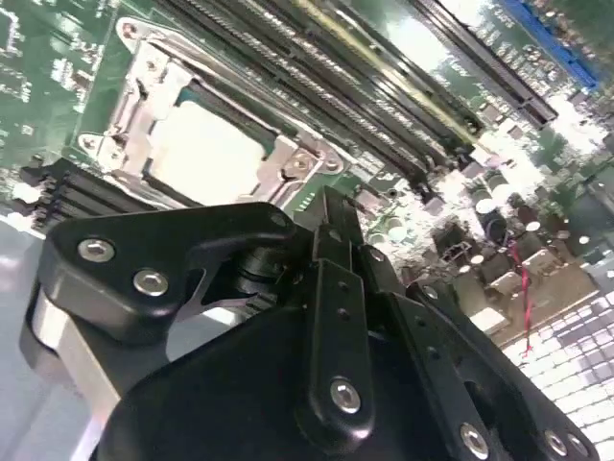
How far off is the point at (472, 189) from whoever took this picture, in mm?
I'd say 175 mm.
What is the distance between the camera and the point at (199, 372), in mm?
The point at (199, 372) sits about 63 mm away.
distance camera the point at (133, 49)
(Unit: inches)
Close to 5.7 in.
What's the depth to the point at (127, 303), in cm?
About 6.5 cm from the camera.
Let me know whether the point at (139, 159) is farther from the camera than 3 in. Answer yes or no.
Yes
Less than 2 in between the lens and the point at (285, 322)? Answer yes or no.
No
